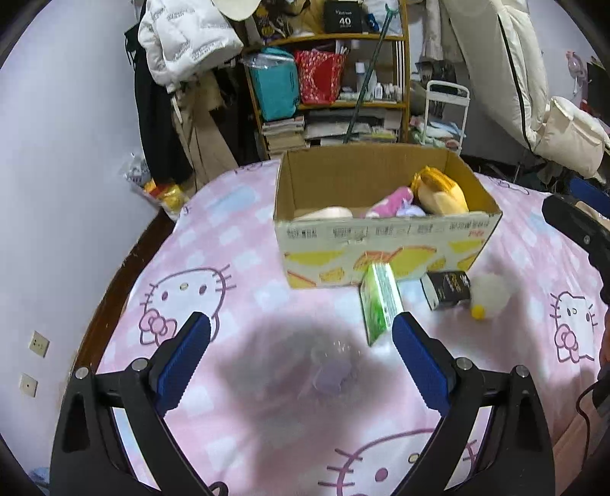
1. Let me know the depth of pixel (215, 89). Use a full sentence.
Seen from the camera, pixel (215, 89) lies at a depth of 0.823 m.
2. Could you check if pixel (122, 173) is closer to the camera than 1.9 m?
yep
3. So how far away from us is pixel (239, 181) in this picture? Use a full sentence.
The z-distance from the camera to pixel (239, 181) is 0.494 m.
